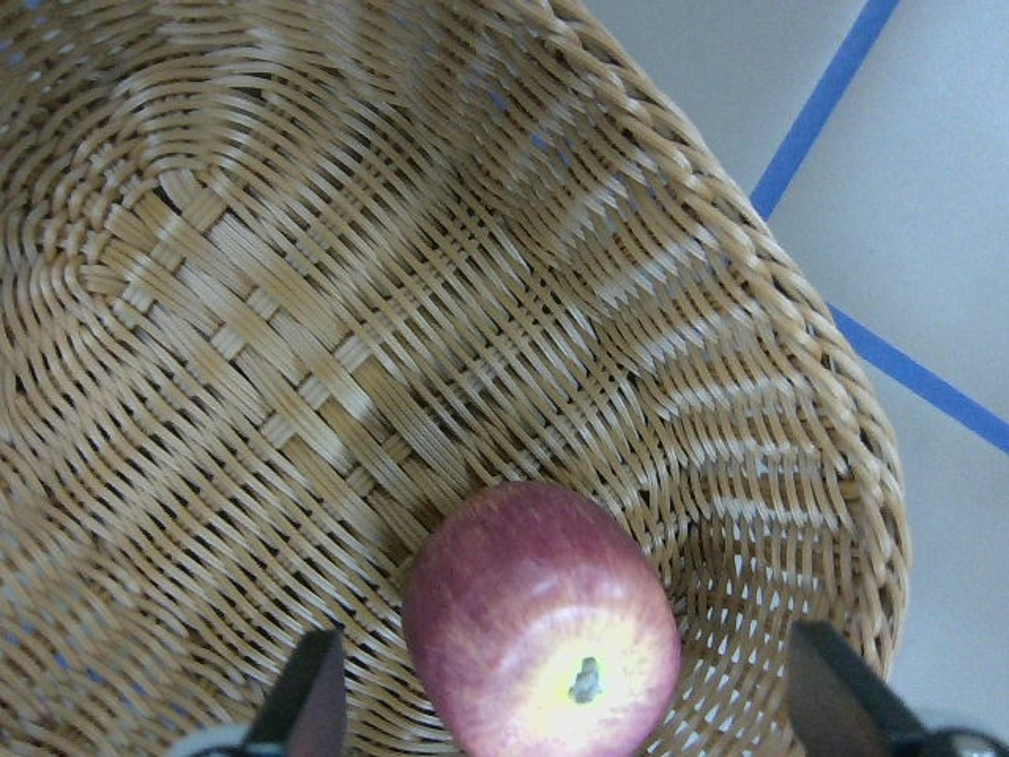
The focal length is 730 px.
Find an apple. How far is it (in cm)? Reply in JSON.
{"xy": [541, 634], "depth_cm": 18.8}
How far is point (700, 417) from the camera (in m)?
0.24
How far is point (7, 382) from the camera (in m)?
0.22
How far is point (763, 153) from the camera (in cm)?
25.5
